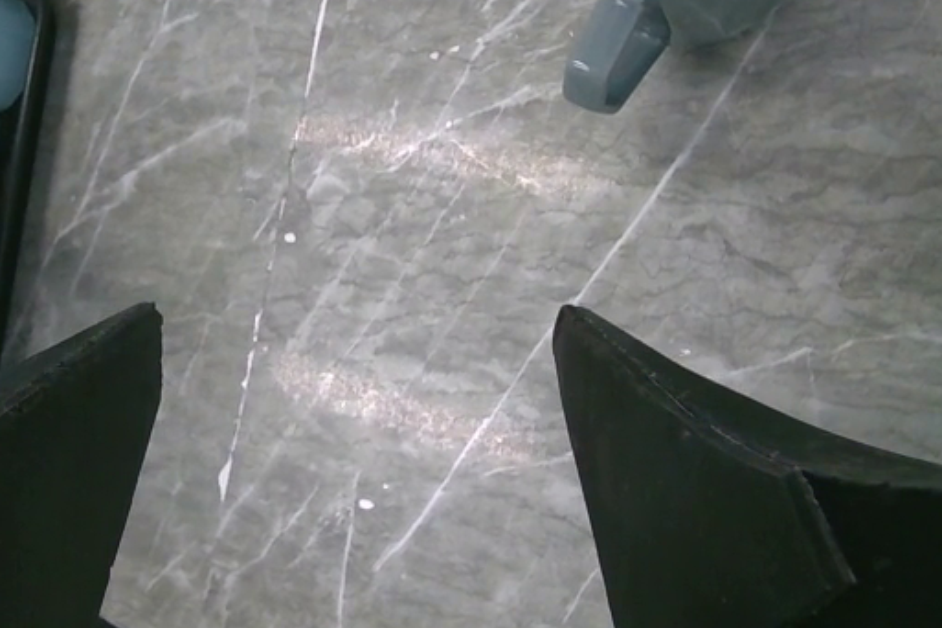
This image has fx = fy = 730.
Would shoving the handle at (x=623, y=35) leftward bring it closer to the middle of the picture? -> yes
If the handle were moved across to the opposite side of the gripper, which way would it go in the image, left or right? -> left
